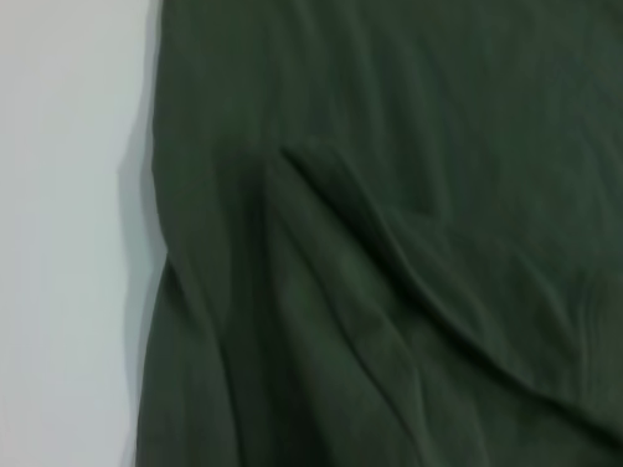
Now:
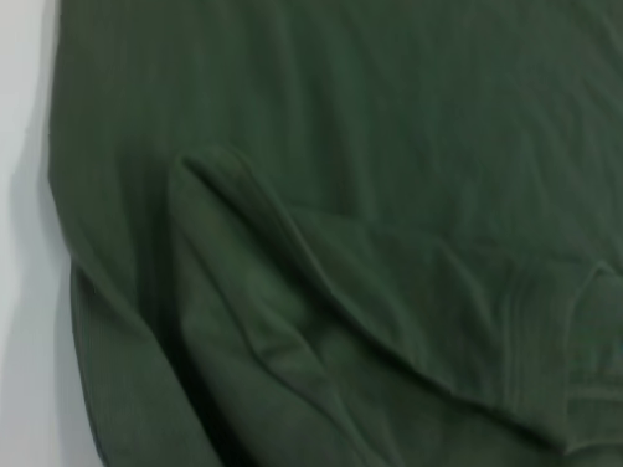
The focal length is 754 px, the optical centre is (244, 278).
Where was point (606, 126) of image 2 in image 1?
out of view
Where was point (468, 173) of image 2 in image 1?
[539, 184]
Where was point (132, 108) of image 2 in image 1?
[227, 107]
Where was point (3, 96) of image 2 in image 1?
[111, 91]
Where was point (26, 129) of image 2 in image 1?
[132, 122]
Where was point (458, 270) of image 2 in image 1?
[532, 274]
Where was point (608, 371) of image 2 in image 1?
out of view
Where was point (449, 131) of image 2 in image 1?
[520, 144]
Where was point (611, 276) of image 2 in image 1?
out of view
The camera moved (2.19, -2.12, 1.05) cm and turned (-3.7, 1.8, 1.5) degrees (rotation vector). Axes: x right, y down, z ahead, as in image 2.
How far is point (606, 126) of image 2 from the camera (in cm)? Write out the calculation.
Match in image 1: out of view, so can't triangulate
Depth by eye ≈ 37.8 cm
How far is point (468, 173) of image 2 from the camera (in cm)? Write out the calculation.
Match in image 1: (539, 184)
Lens distortion: small
Corrected for the turn = (539, 184) rotated by (3.7, -1.8, -1.5) degrees = (512, 128)
Shift in y = 128 − 173 = -45 px
Pixels from centre = 128 − 278 = -150 px
Depth = (focal length × move down − pixels from centre × move ahead) ÷ shift = (754 × (-2.12) − (-150) × 1.05) ÷ (-45) = (-1598.48 − (-157.5)) ÷ (-45) = -1440.98 ÷ (-45) = 32.0 cm
